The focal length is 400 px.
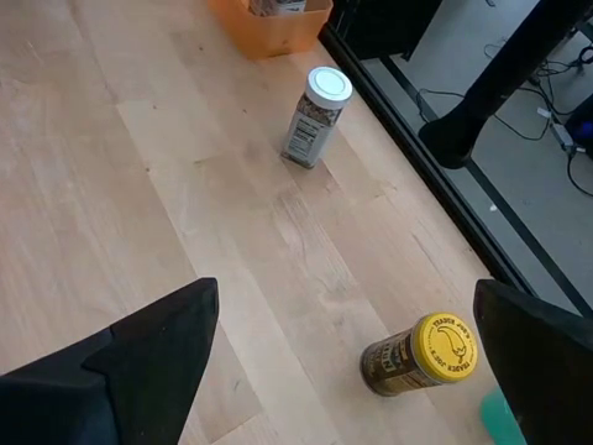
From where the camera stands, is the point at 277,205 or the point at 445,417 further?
the point at 277,205

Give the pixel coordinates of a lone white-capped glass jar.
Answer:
[315,116]

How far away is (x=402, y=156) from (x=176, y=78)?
0.293 meters

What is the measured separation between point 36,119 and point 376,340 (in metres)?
0.401

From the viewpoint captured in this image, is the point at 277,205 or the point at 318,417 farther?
the point at 277,205

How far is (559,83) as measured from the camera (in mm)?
2343

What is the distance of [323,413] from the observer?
33.8 cm

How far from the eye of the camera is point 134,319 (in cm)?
7.9

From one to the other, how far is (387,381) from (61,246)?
30.2cm

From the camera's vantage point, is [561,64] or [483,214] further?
[561,64]

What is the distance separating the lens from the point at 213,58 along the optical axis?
0.507 meters

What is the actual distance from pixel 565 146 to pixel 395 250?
6.968 feet

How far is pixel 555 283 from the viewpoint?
1578mm

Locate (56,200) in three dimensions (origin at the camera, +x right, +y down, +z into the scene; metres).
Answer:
(-0.219, -0.020, 0.369)

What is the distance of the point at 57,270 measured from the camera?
0.341 m

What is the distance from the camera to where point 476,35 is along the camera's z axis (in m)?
2.372

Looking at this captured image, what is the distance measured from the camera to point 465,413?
0.369m

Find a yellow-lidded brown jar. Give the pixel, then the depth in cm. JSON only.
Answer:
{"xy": [420, 354], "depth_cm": 27.5}

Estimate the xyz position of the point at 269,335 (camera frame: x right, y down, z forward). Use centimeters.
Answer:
(-2.4, 10.2, 35.9)
